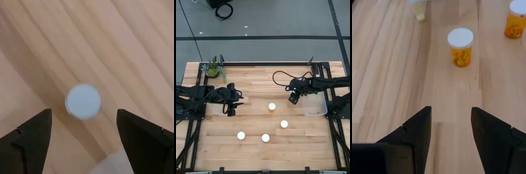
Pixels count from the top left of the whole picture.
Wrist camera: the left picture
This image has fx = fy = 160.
the 3d offset from hand to the white-capped bottle at (82, 102) in hand frame

0.2 cm to the left, 0.5 cm up and 1.0 cm forward.

